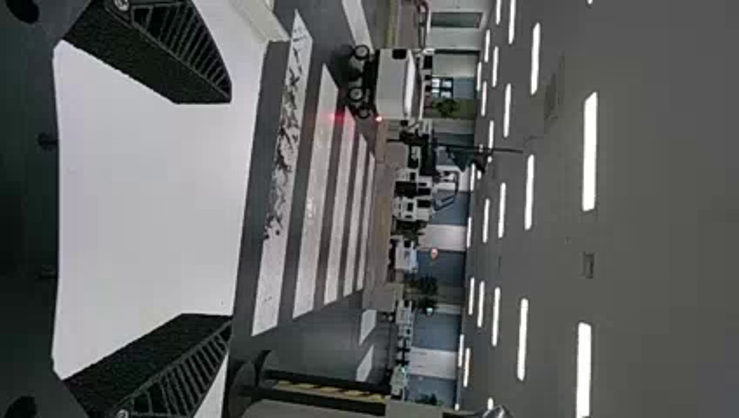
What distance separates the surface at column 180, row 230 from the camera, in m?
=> 0.478m
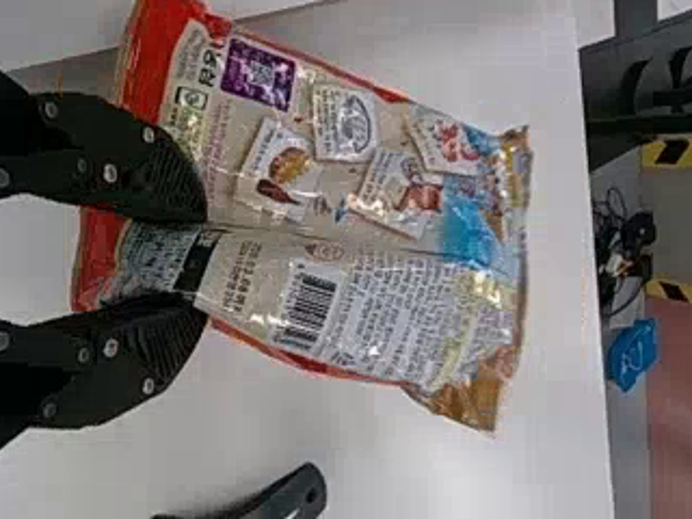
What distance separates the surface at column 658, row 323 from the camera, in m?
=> 2.365m
